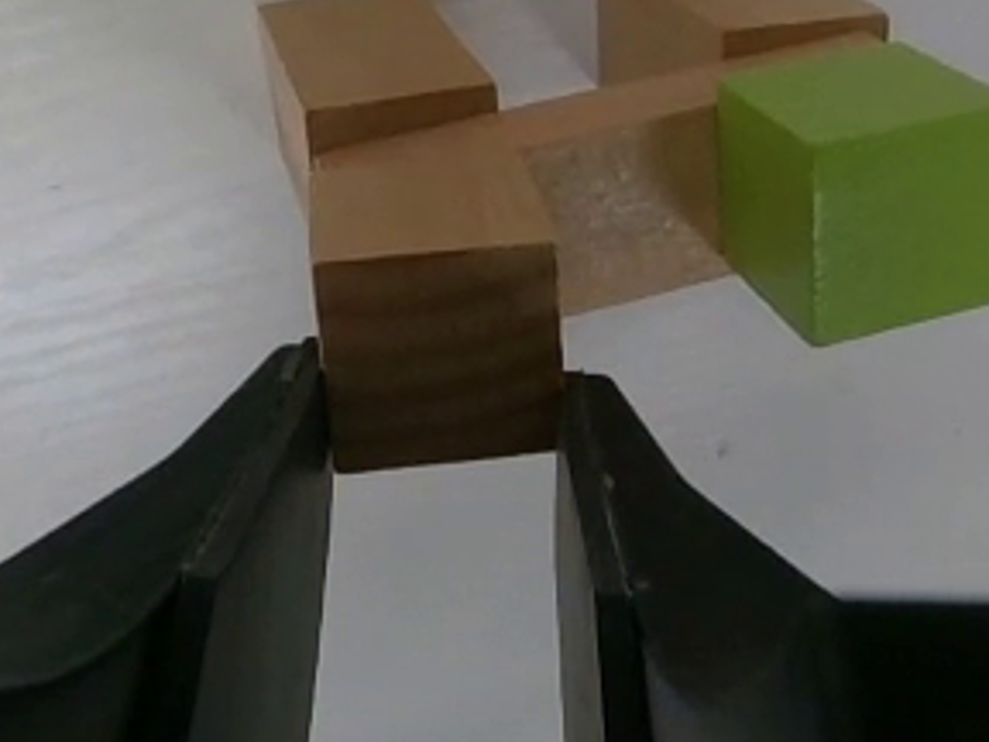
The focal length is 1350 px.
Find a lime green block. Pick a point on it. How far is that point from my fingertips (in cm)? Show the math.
Where the fingertips would meet: at (443, 390), depth ≈ 14.9 cm
Lime green block: at (867, 159), depth ≈ 14.2 cm
Forward = object depth − fingertip depth = 14.2 − 14.9 = -0.7 cm
Right of the fingertips ≈ 4.5 cm
Down from the fingertips ≈ -2.5 cm
Distance = √(forward² + right² + down²) = √((-0.7)² + 4.5² + (-2.5)²) = 5.2 cm
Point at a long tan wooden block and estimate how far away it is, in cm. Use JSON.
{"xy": [698, 1], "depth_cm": 18.5}
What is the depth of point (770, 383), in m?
0.26
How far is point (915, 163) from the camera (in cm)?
14.4
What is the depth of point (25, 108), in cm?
20.3
